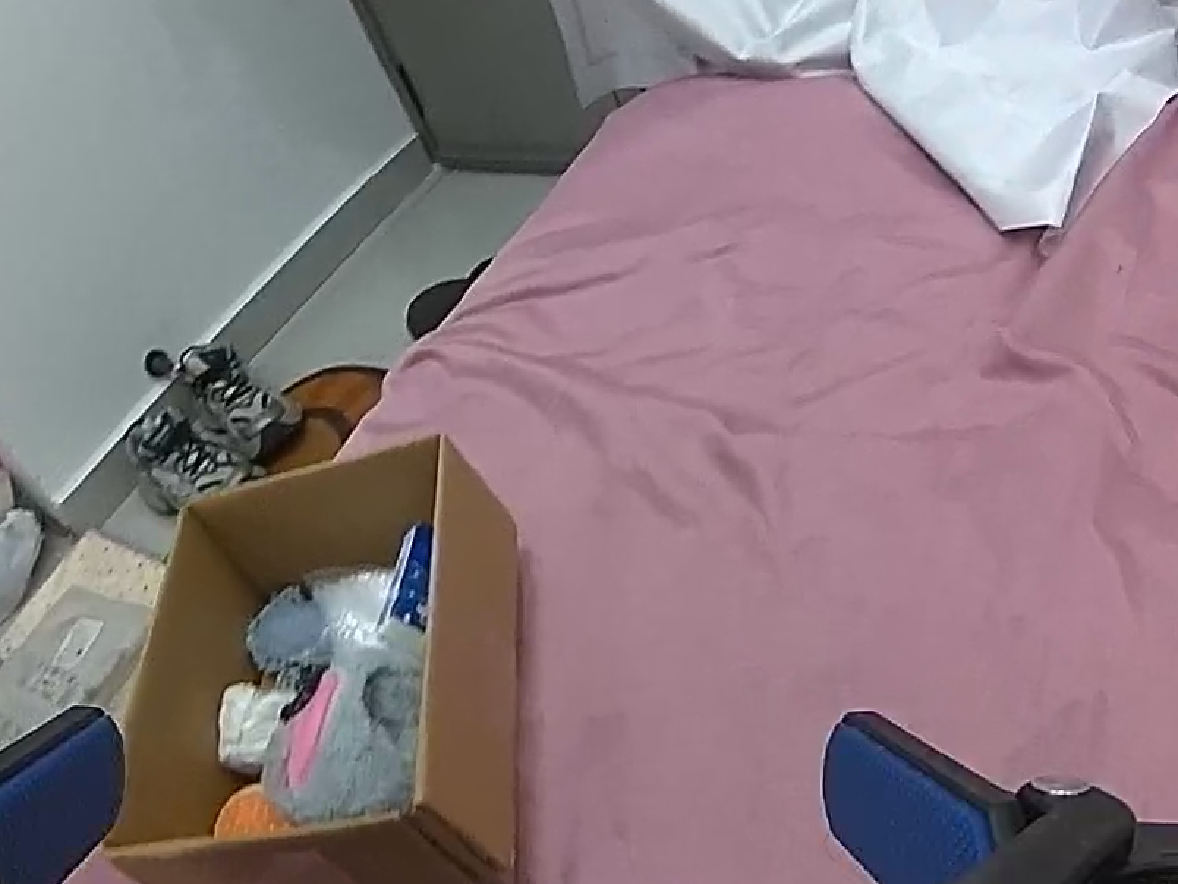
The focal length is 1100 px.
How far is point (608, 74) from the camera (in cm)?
102.4
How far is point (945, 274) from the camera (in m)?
0.57
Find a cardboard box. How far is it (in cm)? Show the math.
Pixel: (264, 535)
Opposite edges: (135, 680), (516, 684)
Span in pixels = sqrt((516 - 135)^2 + (684 - 680)^2) = 381 px
Real span ≈ 17.5 cm
Distance from the camera = focal length * real span / span in pixels = 1100 * 17.5 / 381 = 50.5 cm
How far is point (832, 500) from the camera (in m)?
0.49
